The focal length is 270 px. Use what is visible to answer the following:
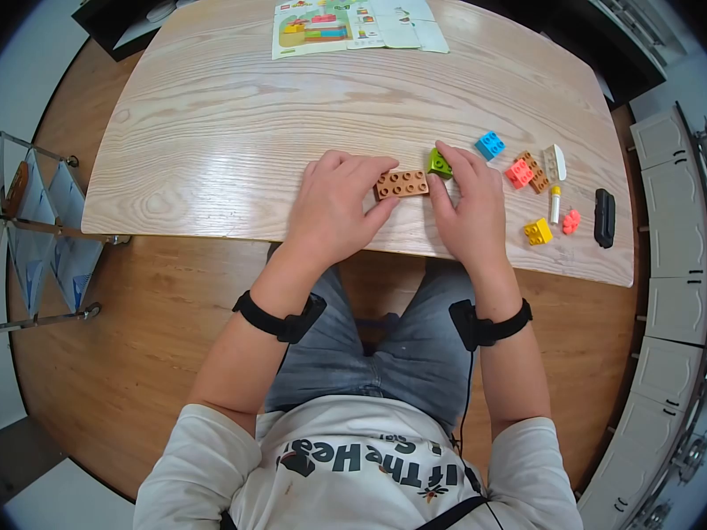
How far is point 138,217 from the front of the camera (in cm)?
30.9

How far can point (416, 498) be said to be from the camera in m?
0.195

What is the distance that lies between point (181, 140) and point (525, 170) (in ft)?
1.636

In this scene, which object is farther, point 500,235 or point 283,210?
point 283,210

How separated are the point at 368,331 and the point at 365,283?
0.198 m

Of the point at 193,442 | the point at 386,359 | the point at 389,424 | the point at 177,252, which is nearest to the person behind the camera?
the point at 193,442

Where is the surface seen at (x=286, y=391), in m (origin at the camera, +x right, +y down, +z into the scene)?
(-0.116, 0.217, 0.423)

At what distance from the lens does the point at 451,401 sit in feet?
1.447

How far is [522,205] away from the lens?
33.0 centimetres

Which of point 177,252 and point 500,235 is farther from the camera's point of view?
point 177,252

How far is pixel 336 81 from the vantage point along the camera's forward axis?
1.080 ft

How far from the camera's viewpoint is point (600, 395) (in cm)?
114.6

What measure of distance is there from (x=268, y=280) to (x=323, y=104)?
0.813 feet

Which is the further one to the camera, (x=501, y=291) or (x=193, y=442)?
(x=501, y=291)

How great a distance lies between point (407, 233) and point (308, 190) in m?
0.127

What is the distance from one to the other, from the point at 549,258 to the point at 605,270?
167mm

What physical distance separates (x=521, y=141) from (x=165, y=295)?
1333 mm

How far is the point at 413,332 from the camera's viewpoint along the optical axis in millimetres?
506

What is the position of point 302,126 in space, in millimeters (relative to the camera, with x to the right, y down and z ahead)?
(-67, -185, 325)

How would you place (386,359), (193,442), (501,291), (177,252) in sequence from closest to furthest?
(193,442)
(501,291)
(386,359)
(177,252)

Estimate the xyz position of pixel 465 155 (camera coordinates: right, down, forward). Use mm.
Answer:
(136, -134, 293)

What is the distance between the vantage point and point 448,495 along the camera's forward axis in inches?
7.43

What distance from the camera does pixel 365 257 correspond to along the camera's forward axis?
3.315ft
